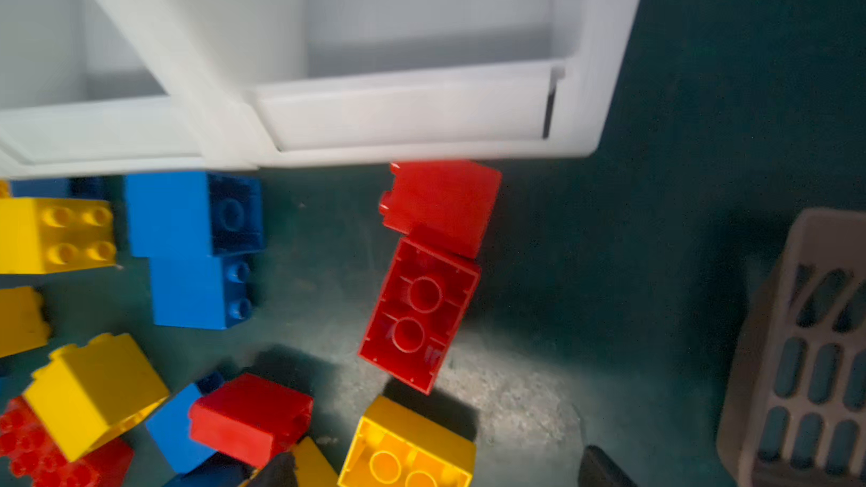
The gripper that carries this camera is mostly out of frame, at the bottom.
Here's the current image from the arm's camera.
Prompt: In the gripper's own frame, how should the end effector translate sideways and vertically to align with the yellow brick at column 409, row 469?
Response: 0.3 inches to the left; 1.9 inches down

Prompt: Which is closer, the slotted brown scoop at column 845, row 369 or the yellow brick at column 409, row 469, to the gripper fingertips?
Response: yellow brick

